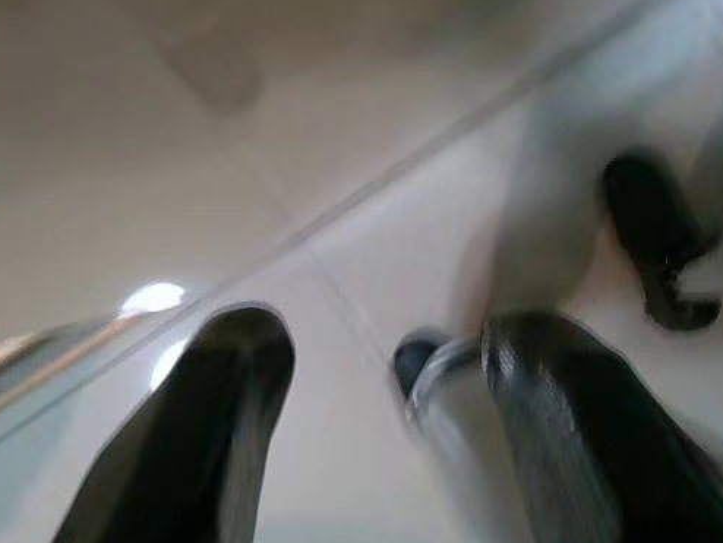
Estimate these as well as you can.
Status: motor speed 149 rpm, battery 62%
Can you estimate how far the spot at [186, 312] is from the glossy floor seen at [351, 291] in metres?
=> 0.179 meters
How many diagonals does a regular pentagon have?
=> A regular pentagon has five diagonals.
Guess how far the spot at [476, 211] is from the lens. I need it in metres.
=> 0.635 meters
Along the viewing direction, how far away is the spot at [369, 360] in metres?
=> 0.646 meters
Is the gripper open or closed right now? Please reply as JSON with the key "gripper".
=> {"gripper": "open"}
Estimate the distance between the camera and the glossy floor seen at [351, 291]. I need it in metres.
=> 0.641 meters
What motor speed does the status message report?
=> The reported motor speed is 149 rpm.
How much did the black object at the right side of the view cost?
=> Can't tell from the photo.
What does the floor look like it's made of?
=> It looks like it's made of smooth, polished tiles.
